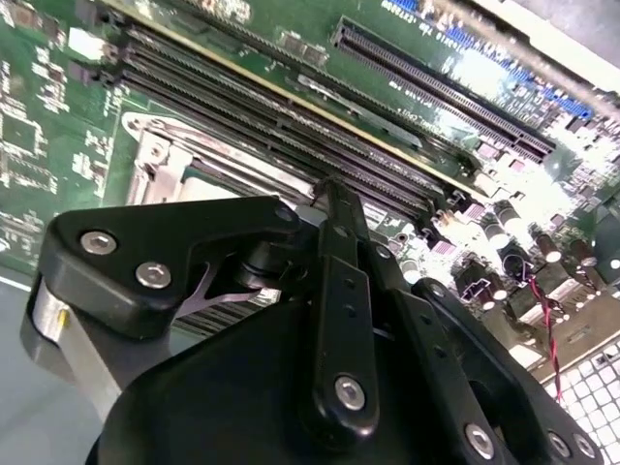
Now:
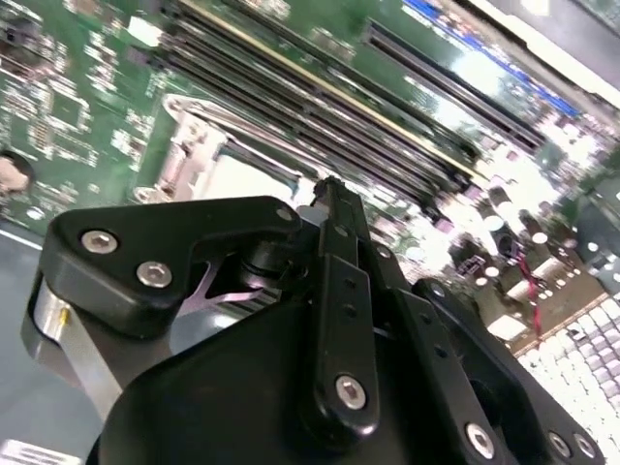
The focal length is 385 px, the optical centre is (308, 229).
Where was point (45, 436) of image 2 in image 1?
out of view
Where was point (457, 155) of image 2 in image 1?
[452, 168]
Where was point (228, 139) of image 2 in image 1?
[195, 160]
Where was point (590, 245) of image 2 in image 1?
[613, 262]
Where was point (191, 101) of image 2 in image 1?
[152, 119]
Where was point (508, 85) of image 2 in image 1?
[509, 87]
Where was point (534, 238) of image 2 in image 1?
[548, 258]
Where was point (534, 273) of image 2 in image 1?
[548, 295]
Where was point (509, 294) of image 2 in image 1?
[520, 318]
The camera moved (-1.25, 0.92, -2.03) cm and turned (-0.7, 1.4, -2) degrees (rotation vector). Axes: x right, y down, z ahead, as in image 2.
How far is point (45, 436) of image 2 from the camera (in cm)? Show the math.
Same point in image 1: out of view, so can't triangulate
Estimated depth ≈ 16.6 cm
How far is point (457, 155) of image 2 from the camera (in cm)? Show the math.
Same point in image 1: (452, 168)
Lens distortion: small
With the camera's turn undone = (452, 168) rotated by (0.7, -1.4, 2) degrees = (444, 169)
Shift in y = 169 − 155 = 14 px
Pixels from centre = 169 − 229 = -60 px
Depth = (focal length × move down − pixels from centre × move ahead) / shift = (385 × 0.92 − (-60) × (-2.03)) / 14 = (354.2 − 121.8) / 14 = 232.4 / 14 = 16.6 cm
